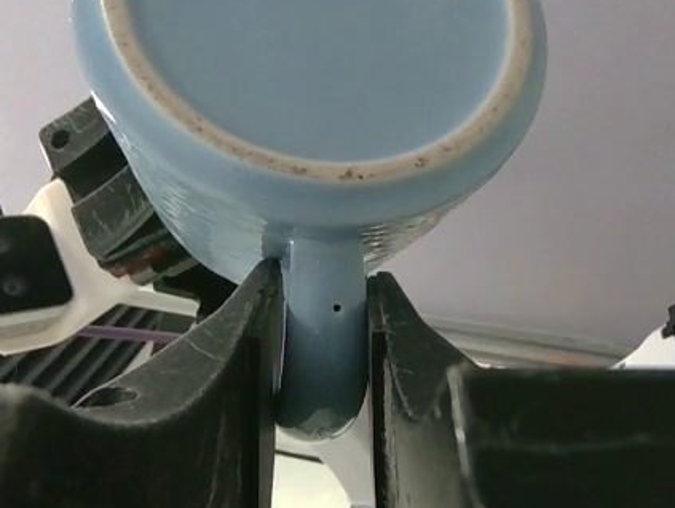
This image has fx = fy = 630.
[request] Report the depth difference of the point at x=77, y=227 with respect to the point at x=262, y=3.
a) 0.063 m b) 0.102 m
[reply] b)
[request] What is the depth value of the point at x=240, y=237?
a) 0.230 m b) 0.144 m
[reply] b)
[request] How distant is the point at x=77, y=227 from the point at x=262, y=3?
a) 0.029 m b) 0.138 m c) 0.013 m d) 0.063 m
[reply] b)
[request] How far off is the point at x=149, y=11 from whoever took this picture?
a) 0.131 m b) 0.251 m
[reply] a)
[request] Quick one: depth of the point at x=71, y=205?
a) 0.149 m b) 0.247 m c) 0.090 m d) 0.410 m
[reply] b)
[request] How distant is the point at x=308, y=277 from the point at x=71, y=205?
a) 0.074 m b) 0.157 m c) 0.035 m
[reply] b)
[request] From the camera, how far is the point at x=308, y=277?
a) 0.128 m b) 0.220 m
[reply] a)
